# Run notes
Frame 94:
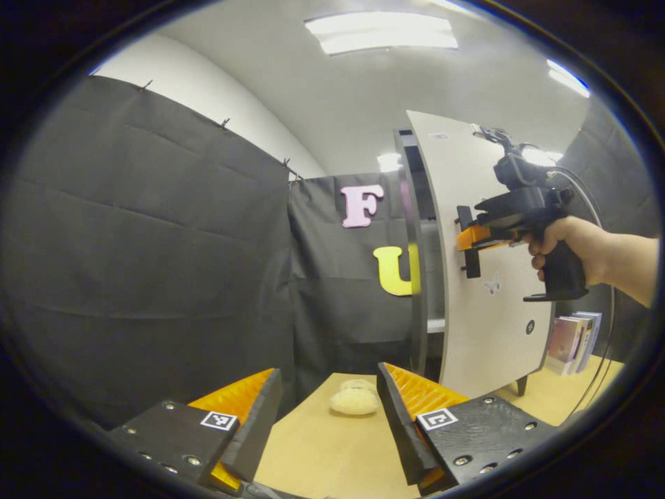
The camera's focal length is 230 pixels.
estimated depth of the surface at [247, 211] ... 1.09 m.
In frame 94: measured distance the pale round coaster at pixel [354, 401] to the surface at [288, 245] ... 1.05 m.
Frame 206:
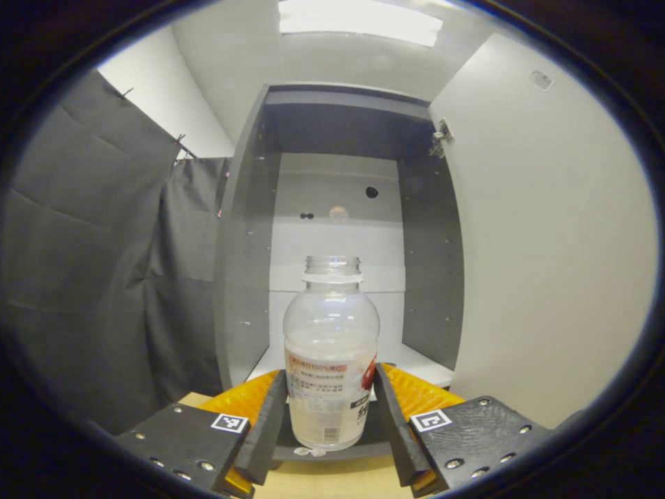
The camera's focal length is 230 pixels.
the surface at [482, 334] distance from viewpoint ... 0.25 m.
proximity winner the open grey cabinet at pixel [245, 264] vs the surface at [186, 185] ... The open grey cabinet at pixel [245, 264].
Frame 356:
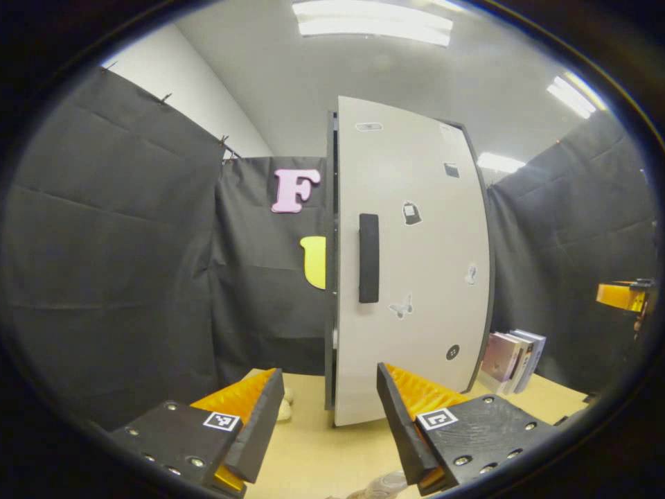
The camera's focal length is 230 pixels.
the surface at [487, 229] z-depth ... 0.41 m.
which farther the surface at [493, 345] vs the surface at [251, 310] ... The surface at [251, 310].
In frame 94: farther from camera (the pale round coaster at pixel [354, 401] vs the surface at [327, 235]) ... The surface at [327, 235].
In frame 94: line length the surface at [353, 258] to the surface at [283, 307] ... 0.50 m.
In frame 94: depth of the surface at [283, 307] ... 1.14 m.
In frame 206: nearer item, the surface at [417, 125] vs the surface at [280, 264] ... The surface at [417, 125].
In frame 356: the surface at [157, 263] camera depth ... 0.74 m.
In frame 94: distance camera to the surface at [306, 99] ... 1.91 m.
